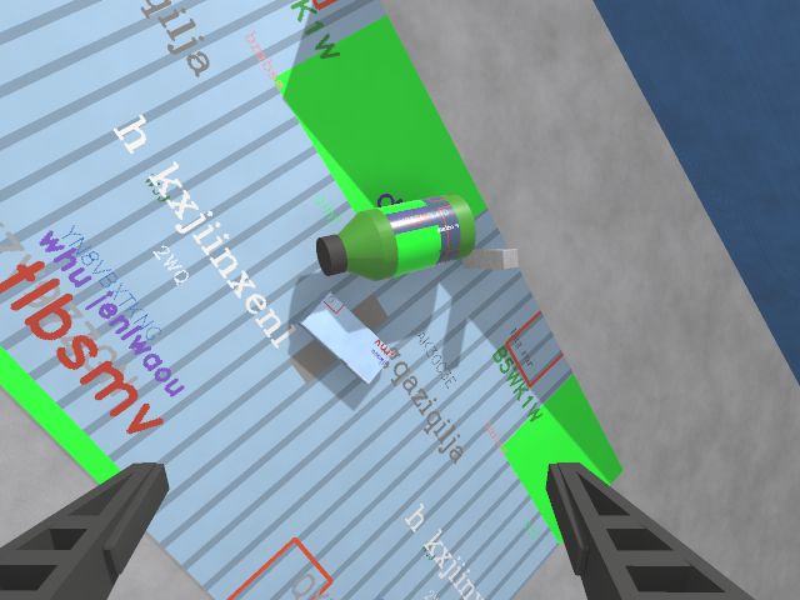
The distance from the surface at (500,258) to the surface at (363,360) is 142 millimeters.
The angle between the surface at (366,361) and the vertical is 90 deg.
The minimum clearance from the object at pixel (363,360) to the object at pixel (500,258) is 106 millimeters.
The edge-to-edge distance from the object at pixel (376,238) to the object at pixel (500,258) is 19 millimeters.
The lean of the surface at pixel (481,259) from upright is 0 deg.
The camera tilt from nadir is 28 deg.
